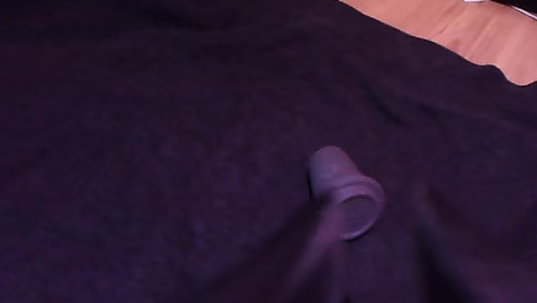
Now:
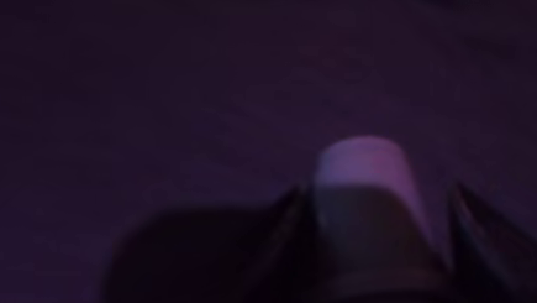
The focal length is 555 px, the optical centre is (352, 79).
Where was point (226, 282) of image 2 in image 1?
on the gripper
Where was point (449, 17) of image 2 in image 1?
[201, 39]
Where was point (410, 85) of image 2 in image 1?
[170, 81]
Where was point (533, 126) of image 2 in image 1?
[256, 96]
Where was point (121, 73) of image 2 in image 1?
out of view
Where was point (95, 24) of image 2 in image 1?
out of view
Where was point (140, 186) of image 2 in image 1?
out of view
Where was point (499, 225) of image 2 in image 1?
on the gripper
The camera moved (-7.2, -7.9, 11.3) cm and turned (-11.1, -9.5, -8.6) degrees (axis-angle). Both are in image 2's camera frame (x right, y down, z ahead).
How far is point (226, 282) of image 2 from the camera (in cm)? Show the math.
Same point in image 1: it moves with the camera, so can't triangulate
Estimated depth ≈ 8.5 cm
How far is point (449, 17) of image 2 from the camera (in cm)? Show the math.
Same point in image 1: (201, 39)
Lens distortion: small
Corrected for the turn = (201, 39) rotated by (11.1, 9.5, 8.6) degrees = (308, -85)
Disparity in x = 308 − 449 = -141 px
Pixels from centre = 308 − 352 = -44 px
Depth = (focal length × move right − pixels from centre × move ahead) / disparity = (555 × (-7.2) − (-44) × 11.3) / (-141) = (-3996 − (-497.2)) / (-141) = -3498.8 / (-141) = 24.8 cm
